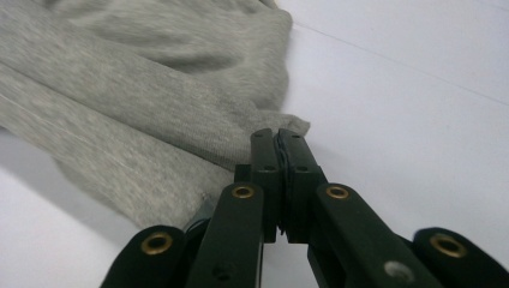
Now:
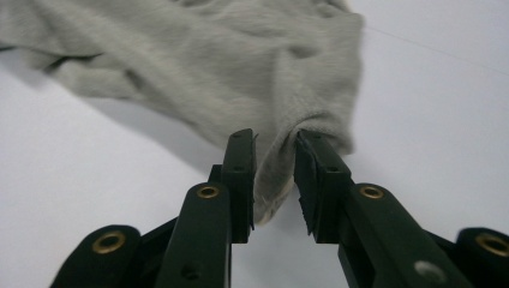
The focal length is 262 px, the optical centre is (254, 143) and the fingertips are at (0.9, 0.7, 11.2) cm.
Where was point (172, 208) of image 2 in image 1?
out of view
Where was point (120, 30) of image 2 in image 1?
out of view
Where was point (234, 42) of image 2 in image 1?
[124, 56]
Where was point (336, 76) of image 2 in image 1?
[253, 96]
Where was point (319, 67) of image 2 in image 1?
[233, 85]
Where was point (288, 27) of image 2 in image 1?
[194, 29]
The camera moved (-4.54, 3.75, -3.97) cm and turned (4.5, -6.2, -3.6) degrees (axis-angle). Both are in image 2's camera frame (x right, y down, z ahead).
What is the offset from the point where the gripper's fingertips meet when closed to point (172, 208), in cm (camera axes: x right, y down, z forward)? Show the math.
Same point in image 1: out of view, so can't triangulate
Depth by eye: about 16.8 cm
Right of the camera = (x - centre x) * depth / focal length = (172 - 254) * 16.8 / 262 = -5.3 cm
Down from the camera = (y - centre y) * depth / focal length = (208 - 143) * 16.8 / 262 = 4.2 cm
Offset = (right, down, depth) - fingertips = (-5.3, 4.2, 16.8) - (0.9, 0.7, 11.2) = (-6.2, 3.5, 5.6) cm
Between the fingers? no
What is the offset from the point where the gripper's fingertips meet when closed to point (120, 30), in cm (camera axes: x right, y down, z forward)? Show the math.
Same point in image 1: out of view, so can't triangulate
Depth by eye: about 21.1 cm
Right of the camera = (x - centre x) * depth / focal length = (120 - 254) * 21.1 / 262 = -10.8 cm
Down from the camera = (y - centre y) * depth / focal length = (30 - 143) * 21.1 / 262 = -9.1 cm
Offset = (right, down, depth) - fingertips = (-10.8, -9.1, 21.1) - (0.9, 0.7, 11.2) = (-11.7, -9.8, 9.9) cm
Between the fingers? no
